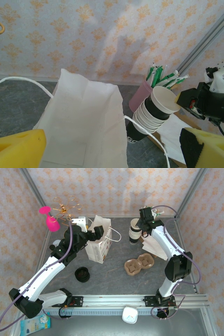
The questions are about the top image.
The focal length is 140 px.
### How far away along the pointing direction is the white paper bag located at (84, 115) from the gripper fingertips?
7.5in

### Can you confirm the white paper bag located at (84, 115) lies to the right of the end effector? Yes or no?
No

